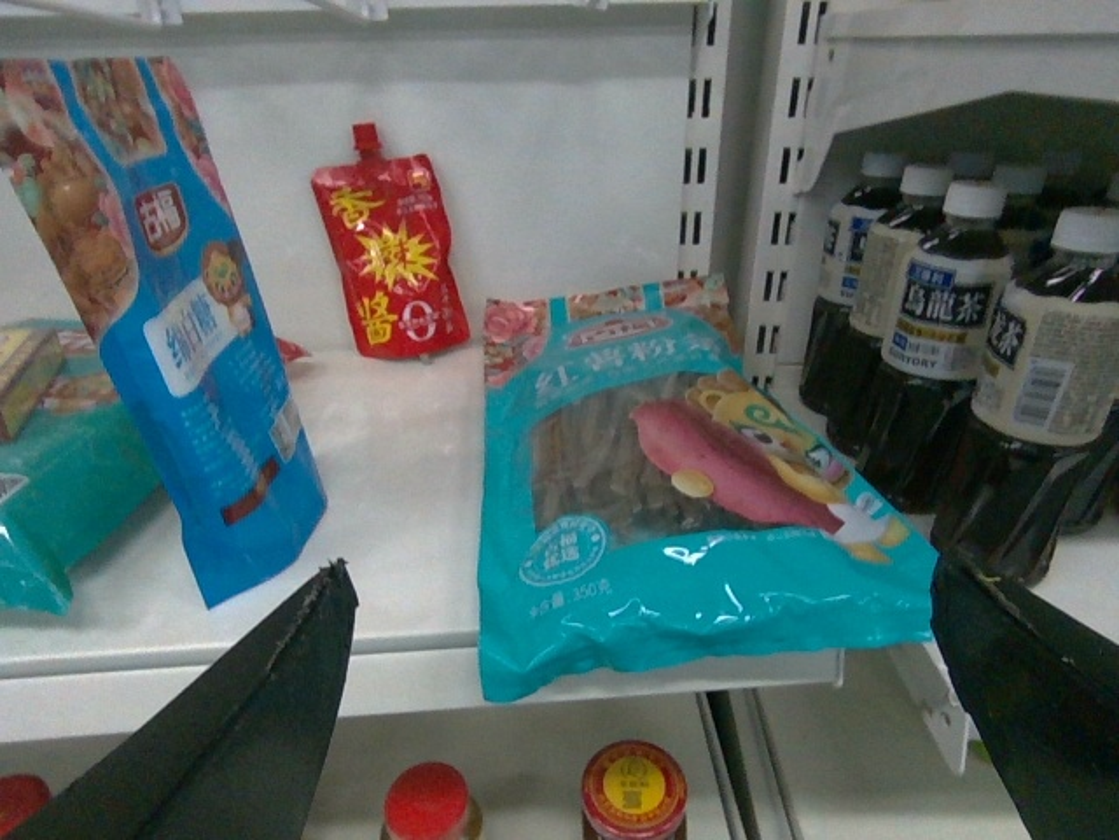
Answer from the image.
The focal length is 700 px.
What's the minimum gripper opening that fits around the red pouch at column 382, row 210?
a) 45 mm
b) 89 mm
b
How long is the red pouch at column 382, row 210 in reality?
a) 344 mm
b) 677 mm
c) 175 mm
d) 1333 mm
c
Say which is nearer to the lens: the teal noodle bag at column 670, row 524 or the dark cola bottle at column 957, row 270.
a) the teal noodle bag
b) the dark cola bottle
a
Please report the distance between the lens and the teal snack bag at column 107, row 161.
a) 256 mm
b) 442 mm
a
